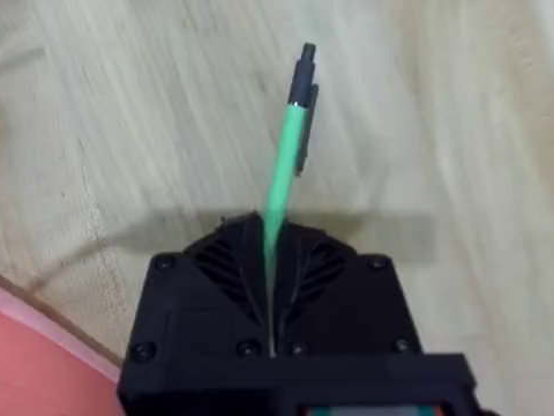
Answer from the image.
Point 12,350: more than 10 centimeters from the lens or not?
Yep.
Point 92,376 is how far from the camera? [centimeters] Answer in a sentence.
Along the camera's viewing axis, point 92,376 is 18.6 centimeters out.
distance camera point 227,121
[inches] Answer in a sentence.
The distance from the camera to point 227,121 is 8.7 inches.
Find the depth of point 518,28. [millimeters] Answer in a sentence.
From where the picture was taken, point 518,28 is about 247 millimeters away.
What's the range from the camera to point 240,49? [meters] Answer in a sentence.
Looking through the camera, point 240,49 is about 0.223 meters away.
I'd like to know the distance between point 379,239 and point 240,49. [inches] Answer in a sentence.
The distance of point 379,239 from point 240,49 is about 5.0 inches.
